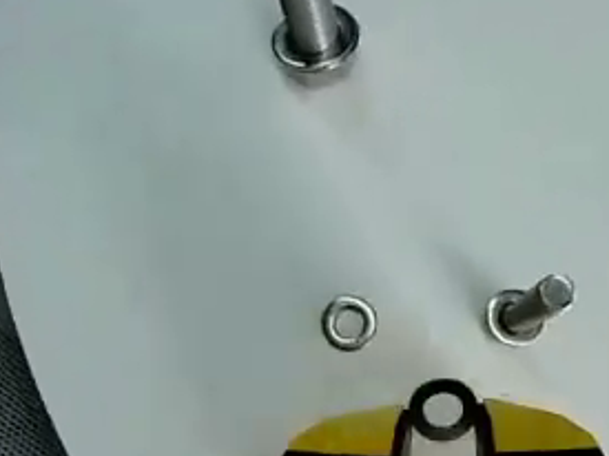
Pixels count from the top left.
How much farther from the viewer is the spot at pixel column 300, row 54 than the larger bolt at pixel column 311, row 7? 2.5 centimeters more distance.
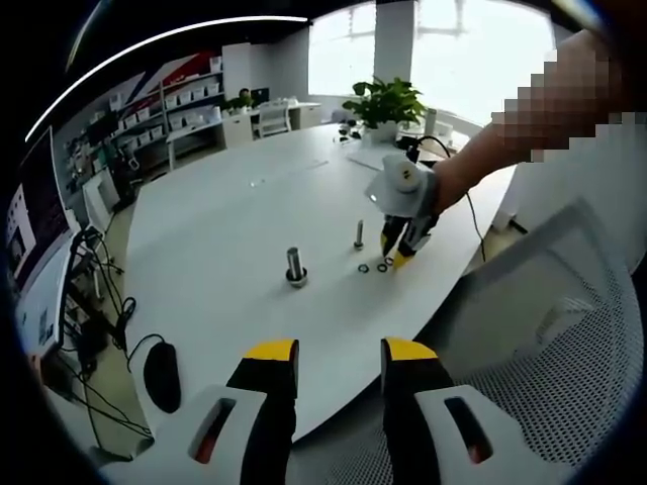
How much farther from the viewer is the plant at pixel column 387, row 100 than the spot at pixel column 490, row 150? 62.5 centimeters more distance.
